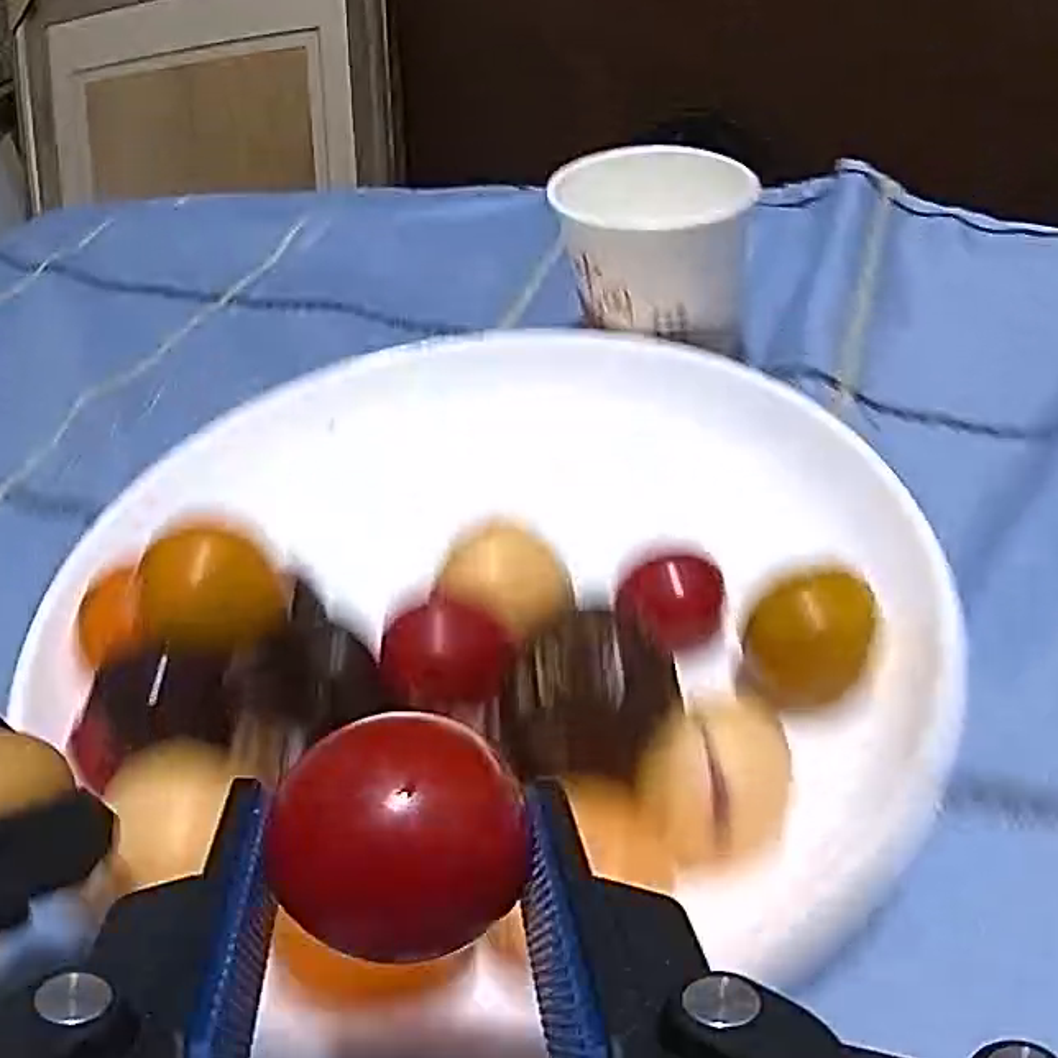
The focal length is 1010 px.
Which would be harder to squeeze onto a nearly full shelf, the red tomato at (398,846) or the white paper cup?
the white paper cup
If claim one is that the red tomato at (398,846) is narrower than the white paper cup and claim two is that the red tomato at (398,846) is wider than the white paper cup, which is mistaken, claim two or claim one?
claim two
Scrolling through this picture from its upper end, which of the white paper cup or the red tomato at (398,846) do you come across first?
the white paper cup
To stop the white paper cup from being pushed sideways into the red tomato at (398,846), which side of the white paper cup should a stopper go on, left or right, as the camera sees it?
left
If the picture were reflected across its vertical centre line, is the white paper cup then to the right or left of the red tomato at (398,846)?
left
Were both items moved onto the same ray from the camera without changing their distances, which would be the occluder, the white paper cup or the red tomato at (398,846)?
the red tomato
